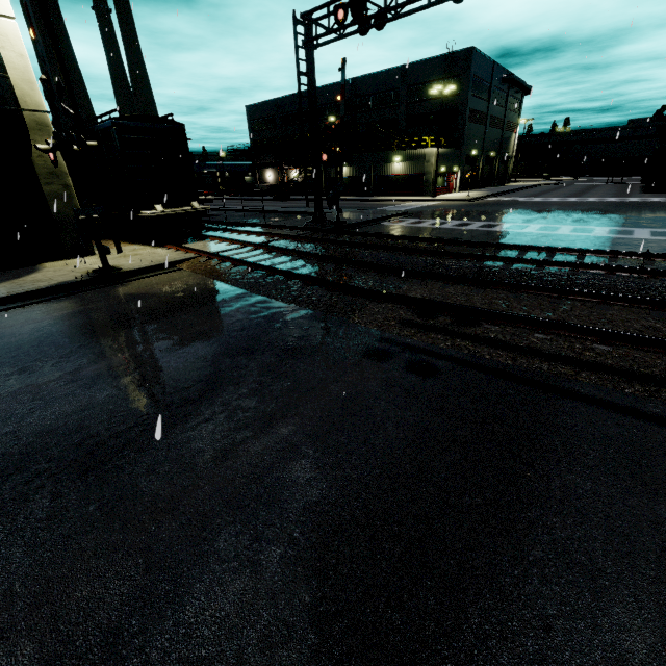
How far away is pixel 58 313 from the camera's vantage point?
8.20 meters

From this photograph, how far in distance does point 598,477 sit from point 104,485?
495 centimetres

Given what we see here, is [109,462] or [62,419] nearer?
[109,462]

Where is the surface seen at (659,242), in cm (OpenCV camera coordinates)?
(1225, -338, 1251)

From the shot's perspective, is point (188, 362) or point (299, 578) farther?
point (188, 362)

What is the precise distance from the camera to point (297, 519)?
2.98m

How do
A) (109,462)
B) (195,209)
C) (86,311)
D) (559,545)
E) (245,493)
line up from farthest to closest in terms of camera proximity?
1. (195,209)
2. (86,311)
3. (109,462)
4. (245,493)
5. (559,545)

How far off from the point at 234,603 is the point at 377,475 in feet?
5.26

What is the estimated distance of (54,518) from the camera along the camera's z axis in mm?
3096

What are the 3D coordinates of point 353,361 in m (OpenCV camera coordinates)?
(0.33, 0.47, 5.48)

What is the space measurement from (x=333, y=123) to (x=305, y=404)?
54.2 ft

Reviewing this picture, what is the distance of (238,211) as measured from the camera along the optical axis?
108 feet

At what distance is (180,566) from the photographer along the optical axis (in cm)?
266

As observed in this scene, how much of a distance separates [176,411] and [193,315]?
12.1ft

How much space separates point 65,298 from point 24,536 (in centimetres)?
848

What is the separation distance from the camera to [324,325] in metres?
6.88

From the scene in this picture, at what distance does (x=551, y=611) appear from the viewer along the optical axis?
7.51 feet

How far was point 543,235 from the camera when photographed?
48.6ft

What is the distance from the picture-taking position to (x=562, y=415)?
4.08 metres

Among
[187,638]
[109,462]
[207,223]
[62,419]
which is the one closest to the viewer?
[187,638]

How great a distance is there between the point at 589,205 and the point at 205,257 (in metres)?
28.0

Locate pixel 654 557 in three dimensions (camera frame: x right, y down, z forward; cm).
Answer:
(248, 173, 257)

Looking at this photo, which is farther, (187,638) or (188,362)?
(188,362)
